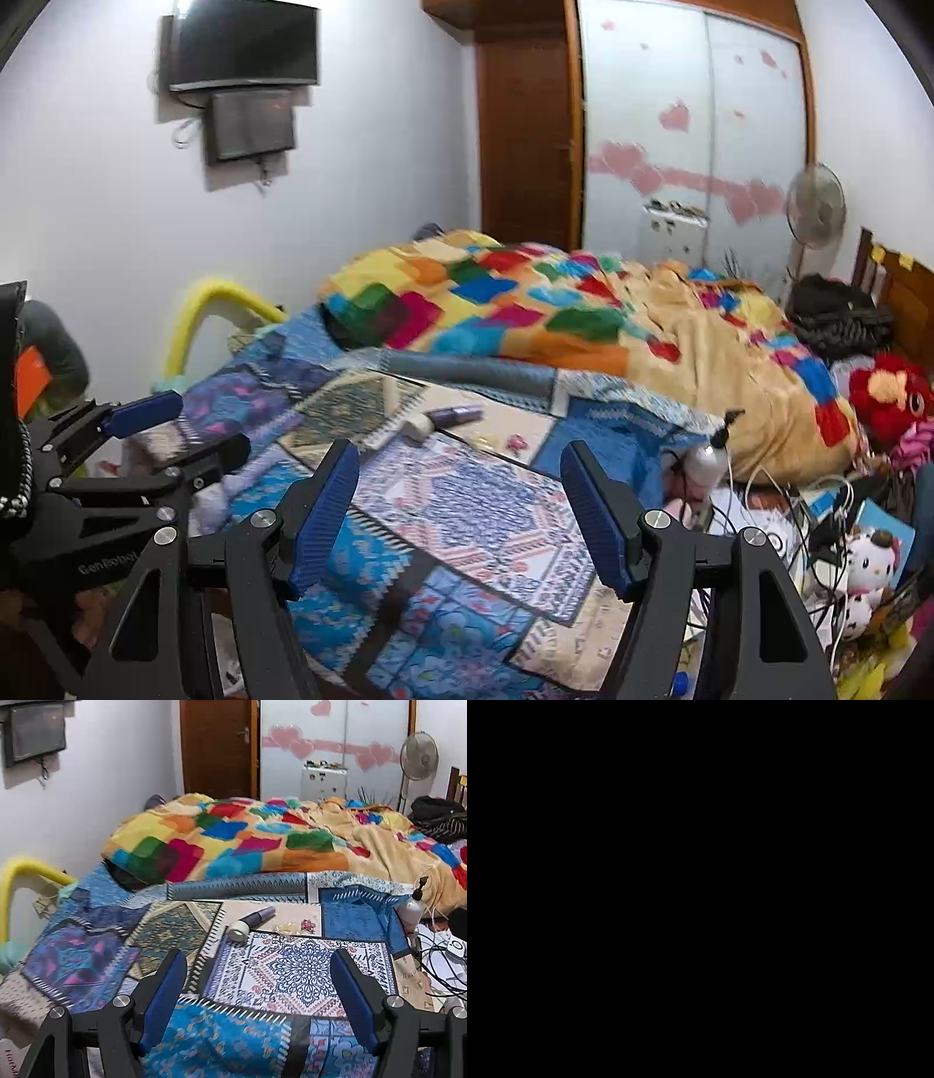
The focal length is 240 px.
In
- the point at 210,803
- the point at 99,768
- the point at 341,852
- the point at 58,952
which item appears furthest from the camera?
the point at 99,768

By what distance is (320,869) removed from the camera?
599mm

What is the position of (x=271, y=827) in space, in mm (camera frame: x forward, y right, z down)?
(895, 143, -235)

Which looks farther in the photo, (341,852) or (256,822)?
(256,822)

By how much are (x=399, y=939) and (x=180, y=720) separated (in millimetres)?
2998

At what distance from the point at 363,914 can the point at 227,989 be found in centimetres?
33.2

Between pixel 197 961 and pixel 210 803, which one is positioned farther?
pixel 210 803

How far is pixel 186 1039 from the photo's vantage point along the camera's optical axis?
0.982 ft

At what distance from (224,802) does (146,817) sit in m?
0.439

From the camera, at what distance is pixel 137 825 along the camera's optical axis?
815 mm

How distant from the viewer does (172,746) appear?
2.480m

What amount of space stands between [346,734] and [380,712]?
0.457 meters

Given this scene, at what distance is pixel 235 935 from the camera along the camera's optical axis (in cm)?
43.9

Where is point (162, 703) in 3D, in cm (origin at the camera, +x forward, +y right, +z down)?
(199.5, -83.1, -201.3)

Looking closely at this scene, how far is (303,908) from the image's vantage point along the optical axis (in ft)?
1.683

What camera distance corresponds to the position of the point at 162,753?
2250mm

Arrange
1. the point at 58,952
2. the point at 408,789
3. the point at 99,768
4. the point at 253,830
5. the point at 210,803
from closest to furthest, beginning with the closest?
1. the point at 58,952
2. the point at 253,830
3. the point at 210,803
4. the point at 99,768
5. the point at 408,789

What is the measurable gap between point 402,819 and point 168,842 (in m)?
1.139

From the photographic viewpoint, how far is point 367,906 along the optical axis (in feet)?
1.632

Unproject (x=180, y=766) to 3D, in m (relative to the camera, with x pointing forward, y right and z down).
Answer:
(2.649, -0.674, -1.476)

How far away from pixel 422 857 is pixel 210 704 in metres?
2.687

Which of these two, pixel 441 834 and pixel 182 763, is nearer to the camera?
pixel 441 834

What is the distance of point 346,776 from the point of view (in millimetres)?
1573
